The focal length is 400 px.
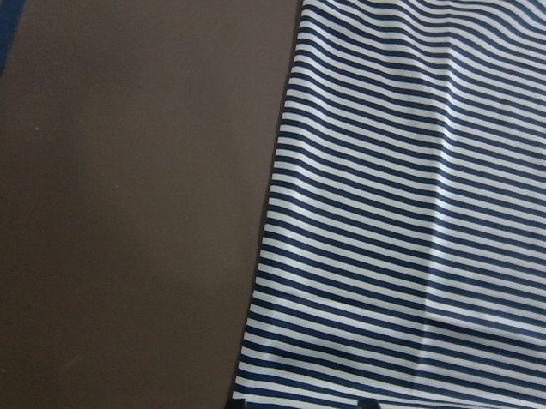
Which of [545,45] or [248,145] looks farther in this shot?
[545,45]

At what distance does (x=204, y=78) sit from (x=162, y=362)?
135mm

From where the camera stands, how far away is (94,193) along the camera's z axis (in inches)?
7.21

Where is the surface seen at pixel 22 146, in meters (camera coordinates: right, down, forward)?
(-0.114, -0.027, 0.182)

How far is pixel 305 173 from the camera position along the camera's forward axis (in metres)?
0.195

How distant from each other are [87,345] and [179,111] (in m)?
0.114

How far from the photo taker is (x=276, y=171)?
0.194m

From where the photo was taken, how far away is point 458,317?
0.194 m

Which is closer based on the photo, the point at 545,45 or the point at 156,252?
the point at 156,252

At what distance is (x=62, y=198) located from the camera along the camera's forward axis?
0.594ft

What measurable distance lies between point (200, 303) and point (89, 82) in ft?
0.384

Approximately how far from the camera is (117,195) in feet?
0.605

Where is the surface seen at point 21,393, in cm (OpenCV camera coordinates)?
(-10.6, 8.0, 16.7)

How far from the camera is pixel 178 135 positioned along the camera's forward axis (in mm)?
192

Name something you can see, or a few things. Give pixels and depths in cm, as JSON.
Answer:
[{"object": "striped cloth", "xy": [412, 212], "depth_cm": 20.1}]

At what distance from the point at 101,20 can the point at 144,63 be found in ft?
0.099

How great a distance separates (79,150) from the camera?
185 millimetres

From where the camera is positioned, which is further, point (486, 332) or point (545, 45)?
point (545, 45)
